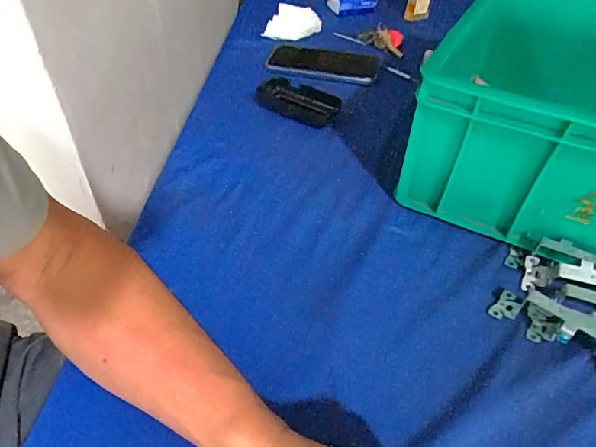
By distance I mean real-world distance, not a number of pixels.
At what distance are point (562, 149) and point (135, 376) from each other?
0.363m

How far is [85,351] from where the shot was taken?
0.304 m

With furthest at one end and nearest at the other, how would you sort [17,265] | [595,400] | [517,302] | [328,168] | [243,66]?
[243,66] → [328,168] → [517,302] → [595,400] → [17,265]

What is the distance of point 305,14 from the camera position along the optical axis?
75.3 cm

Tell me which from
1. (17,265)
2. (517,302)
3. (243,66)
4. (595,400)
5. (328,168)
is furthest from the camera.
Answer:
(243,66)

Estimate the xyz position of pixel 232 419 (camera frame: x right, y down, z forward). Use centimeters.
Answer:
(-3.9, 11.8, 26.1)

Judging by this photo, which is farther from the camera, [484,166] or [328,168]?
[328,168]

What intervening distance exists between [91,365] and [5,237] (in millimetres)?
105

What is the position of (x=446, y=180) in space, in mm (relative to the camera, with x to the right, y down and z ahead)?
(143, -41, 456)

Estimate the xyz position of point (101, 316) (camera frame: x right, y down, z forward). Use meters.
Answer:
(-0.138, 0.065, 0.303)

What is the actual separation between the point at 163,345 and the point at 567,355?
31.3 cm

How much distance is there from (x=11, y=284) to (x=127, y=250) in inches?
3.33

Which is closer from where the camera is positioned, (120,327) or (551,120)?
(120,327)

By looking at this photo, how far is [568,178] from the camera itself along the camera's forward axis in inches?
15.35

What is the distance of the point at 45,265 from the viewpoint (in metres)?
0.311

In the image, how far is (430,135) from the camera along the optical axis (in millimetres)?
425

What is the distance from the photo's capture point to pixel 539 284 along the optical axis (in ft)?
1.353

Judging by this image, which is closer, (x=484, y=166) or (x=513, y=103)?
(x=513, y=103)

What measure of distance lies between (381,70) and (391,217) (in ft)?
0.986

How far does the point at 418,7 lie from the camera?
804 mm

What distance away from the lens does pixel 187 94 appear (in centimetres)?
119.9

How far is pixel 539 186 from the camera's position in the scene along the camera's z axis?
0.407 metres

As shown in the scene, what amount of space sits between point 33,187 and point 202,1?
115.0 cm
